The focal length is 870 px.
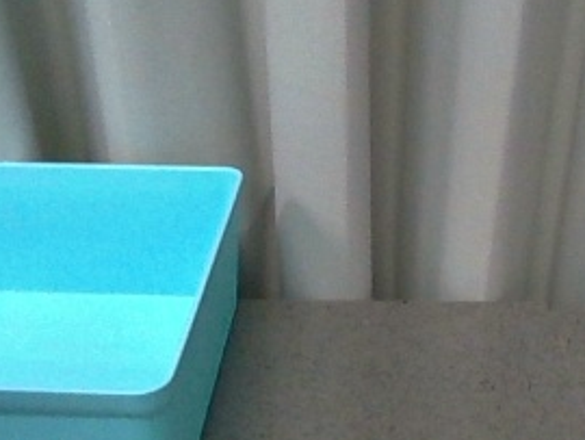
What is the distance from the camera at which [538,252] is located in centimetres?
63.8

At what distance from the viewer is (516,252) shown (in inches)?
24.43

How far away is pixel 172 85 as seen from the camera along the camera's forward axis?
1.912 ft

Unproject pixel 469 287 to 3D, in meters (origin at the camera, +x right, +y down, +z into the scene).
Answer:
(0.129, 0.049, 0.625)

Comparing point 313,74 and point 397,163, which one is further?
point 397,163

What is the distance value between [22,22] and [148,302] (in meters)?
0.21

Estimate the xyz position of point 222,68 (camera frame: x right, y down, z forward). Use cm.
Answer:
(-4.7, -10.1, 58.9)

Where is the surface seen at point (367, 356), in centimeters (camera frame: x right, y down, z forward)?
(4.9, 9.0, 56.3)

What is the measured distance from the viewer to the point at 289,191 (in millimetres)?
604

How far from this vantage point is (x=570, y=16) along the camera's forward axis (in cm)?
55.9

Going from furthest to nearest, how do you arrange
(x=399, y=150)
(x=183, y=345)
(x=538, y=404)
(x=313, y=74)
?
(x=399, y=150) > (x=313, y=74) > (x=538, y=404) > (x=183, y=345)

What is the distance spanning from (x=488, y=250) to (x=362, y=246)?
0.09m

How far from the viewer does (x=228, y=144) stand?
617mm

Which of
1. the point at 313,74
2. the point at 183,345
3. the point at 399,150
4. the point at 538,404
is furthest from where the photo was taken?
the point at 399,150

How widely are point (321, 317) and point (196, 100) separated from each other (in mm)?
172

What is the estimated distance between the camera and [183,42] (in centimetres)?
57.3

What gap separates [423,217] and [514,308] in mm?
93

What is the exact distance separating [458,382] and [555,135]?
0.624ft

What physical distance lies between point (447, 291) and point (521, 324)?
63 mm

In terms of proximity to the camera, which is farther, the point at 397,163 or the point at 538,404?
the point at 397,163

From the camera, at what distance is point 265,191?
63.3cm

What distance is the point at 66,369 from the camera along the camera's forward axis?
1.809ft
